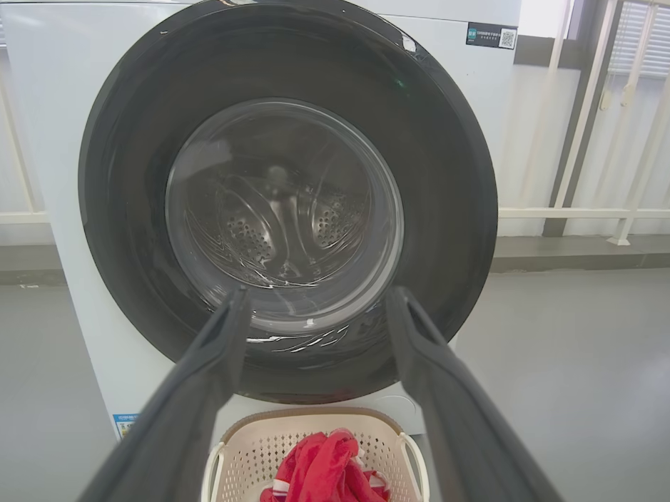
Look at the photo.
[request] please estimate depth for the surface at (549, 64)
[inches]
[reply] Approx. 52.8 inches
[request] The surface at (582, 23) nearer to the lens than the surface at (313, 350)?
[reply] Nope
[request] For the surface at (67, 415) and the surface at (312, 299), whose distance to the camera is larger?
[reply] The surface at (67, 415)
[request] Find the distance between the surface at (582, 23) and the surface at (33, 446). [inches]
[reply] Approx. 80.0 inches
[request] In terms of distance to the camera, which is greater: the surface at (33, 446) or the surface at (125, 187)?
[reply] The surface at (33, 446)
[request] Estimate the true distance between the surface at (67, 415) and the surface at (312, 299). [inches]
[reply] Approx. 24.0 inches
